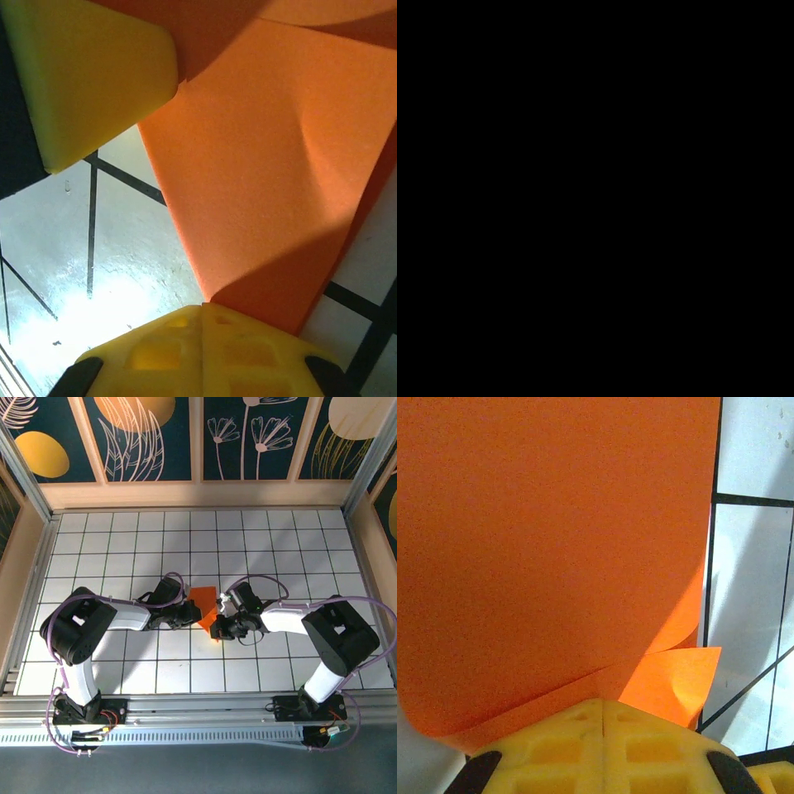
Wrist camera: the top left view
(1) How far away from the viewer does the sheet at (285, 166) sit? Answer in a sentence.
Solution: Measured from the camera, the sheet at (285, 166) is 6.9 centimeters away.
(2) which of the spot at (254, 283) and the spot at (394, 98) does the camera see from farther away
Answer in a sentence.
Solution: Measured from the camera, the farther of the spot at (254, 283) and the spot at (394, 98) is the spot at (254, 283).
(3) 15 centimeters — is the spot at (300, 252) closer than that to the camera? (yes/no)
Solution: Yes.
(4) which is nearer, the spot at (219, 205) or the spot at (50, 147)
Answer in a sentence.
Solution: In this photo, of the spot at (219, 205) and the spot at (50, 147), the one closer to the camera is the spot at (50, 147).
